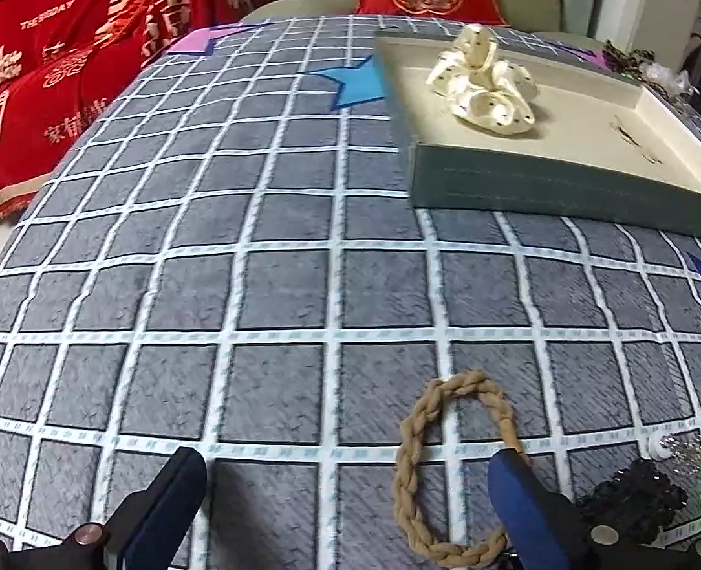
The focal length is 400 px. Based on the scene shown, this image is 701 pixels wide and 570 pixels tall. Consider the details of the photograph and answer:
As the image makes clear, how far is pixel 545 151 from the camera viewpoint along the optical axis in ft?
0.742

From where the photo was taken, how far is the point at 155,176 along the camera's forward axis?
211 millimetres

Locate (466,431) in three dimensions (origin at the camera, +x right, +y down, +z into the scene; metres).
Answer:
(0.038, 0.046, 0.119)

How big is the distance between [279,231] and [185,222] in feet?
0.164

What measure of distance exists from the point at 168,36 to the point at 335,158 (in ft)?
2.864

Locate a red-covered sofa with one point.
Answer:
(38, 70)

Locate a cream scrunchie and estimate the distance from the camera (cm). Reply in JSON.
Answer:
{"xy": [484, 86], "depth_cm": 23.6}

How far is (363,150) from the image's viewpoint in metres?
0.221

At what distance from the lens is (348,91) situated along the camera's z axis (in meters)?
0.279

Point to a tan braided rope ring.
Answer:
[445, 471]

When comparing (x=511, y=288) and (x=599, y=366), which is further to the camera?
(x=511, y=288)

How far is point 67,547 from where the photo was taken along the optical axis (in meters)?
0.053

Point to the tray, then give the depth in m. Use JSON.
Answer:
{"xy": [568, 186], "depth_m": 0.172}

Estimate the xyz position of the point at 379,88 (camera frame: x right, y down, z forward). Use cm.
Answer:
(2.3, -15.3, 28.2)

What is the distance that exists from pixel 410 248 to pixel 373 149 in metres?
0.084

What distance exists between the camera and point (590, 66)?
0.979ft

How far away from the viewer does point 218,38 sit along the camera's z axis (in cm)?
42.4

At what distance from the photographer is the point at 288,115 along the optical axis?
0.829 ft

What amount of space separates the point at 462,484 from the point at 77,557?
10.7cm

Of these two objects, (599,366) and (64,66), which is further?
(64,66)

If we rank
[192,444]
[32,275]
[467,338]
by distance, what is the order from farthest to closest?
[32,275], [467,338], [192,444]
